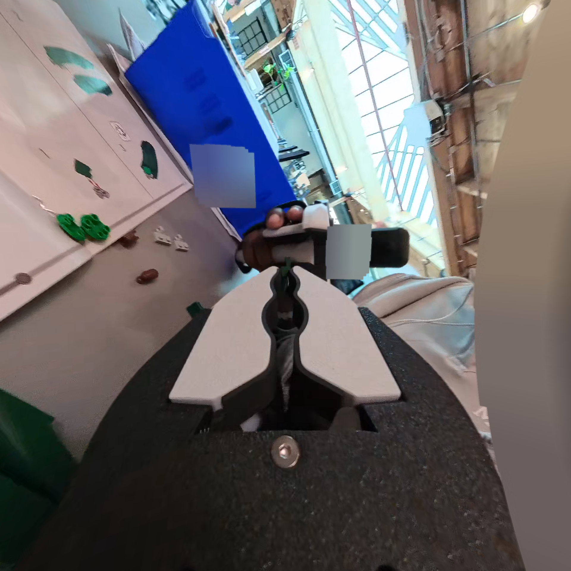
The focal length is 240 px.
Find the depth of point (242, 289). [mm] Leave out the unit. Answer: 107
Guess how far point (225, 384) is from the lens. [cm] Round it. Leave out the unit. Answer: 7
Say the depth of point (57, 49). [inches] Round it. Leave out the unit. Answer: 7
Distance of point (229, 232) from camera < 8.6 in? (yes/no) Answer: no
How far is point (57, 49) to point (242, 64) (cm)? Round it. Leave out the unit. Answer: 634
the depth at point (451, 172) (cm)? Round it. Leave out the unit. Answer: 370
